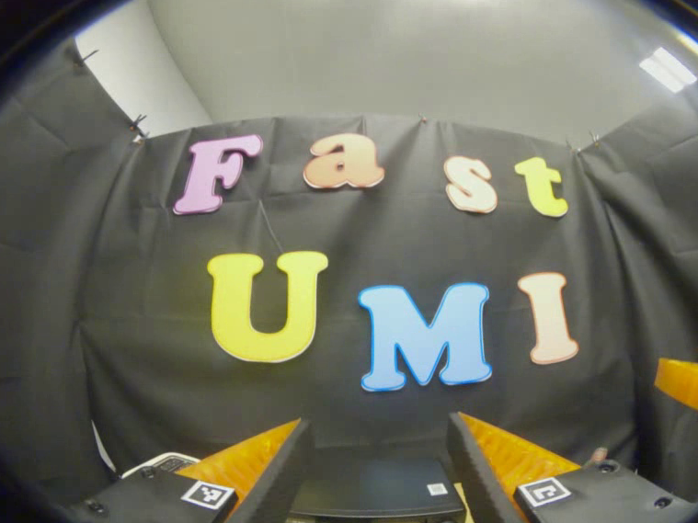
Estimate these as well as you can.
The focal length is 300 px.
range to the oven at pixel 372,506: 32.0 cm
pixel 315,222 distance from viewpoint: 82.5 cm
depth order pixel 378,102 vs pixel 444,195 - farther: Pixel 378,102
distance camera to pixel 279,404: 67.1 cm
